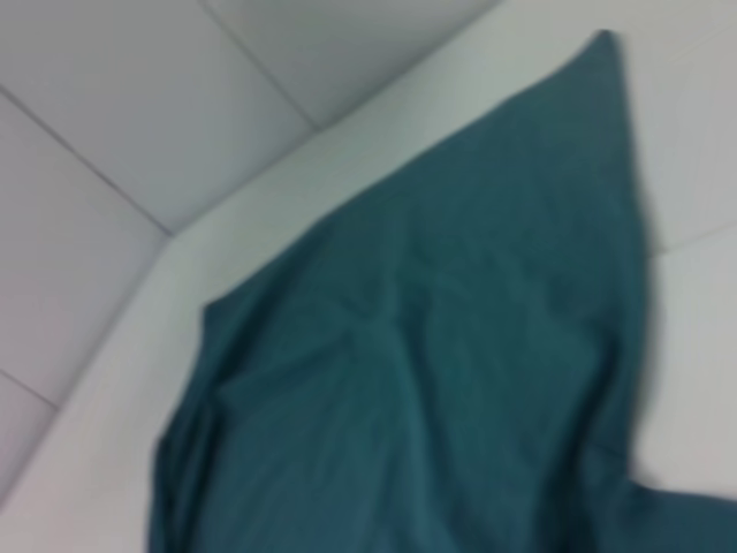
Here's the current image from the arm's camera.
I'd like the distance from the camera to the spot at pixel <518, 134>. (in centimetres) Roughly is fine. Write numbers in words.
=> fifty-nine centimetres
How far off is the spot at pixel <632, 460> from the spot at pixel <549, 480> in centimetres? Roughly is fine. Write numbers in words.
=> four centimetres
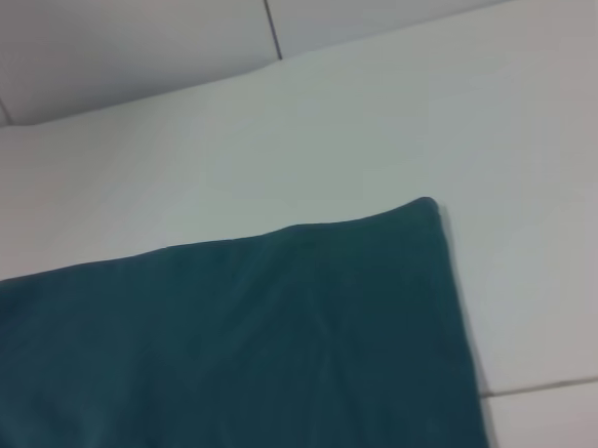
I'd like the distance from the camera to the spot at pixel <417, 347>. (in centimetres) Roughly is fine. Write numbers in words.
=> thirty-four centimetres
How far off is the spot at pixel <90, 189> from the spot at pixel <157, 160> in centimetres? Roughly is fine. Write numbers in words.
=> seven centimetres
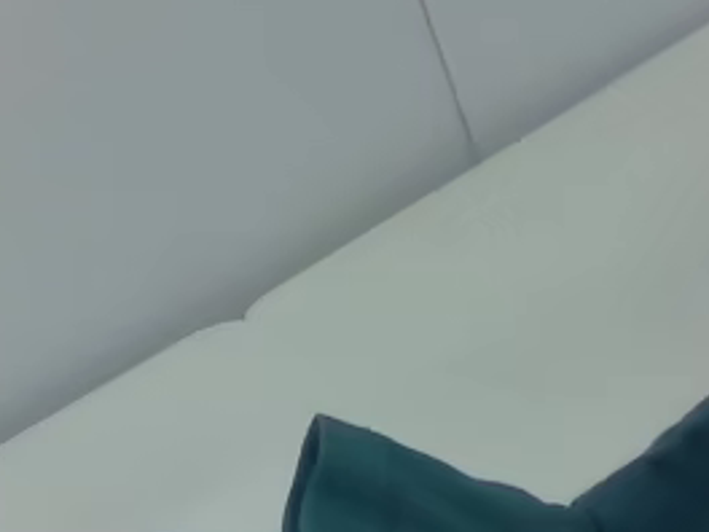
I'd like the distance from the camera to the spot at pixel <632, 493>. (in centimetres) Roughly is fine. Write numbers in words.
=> fifty-one centimetres
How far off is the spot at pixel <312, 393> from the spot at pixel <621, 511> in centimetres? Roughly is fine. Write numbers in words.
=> thirty centimetres
